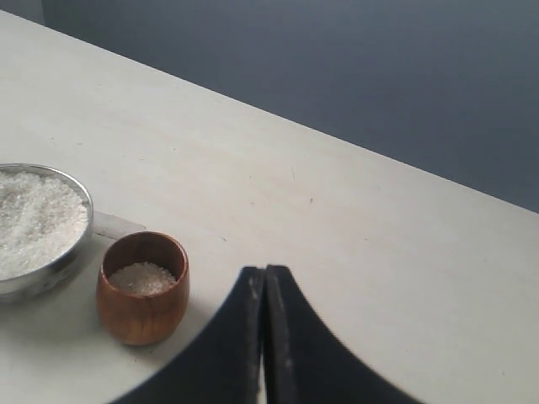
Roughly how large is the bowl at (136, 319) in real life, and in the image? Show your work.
Actual size ≈ 8.9 cm
Edge pixels: (142, 232), (142, 344)
Size in pixels = 344 - 232 = 112 px
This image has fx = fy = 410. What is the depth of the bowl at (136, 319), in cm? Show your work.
Distance = focal length * actual size / size in pixels = 410 * 8.9 / 112 = 32.6 cm
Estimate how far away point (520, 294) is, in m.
0.502
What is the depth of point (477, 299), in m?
0.482
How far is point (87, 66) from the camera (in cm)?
69.3
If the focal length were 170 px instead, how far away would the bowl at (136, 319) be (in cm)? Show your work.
Distance = focal length * actual size / size in pixels = 170 * 8.9 / 112 = 13.5 cm
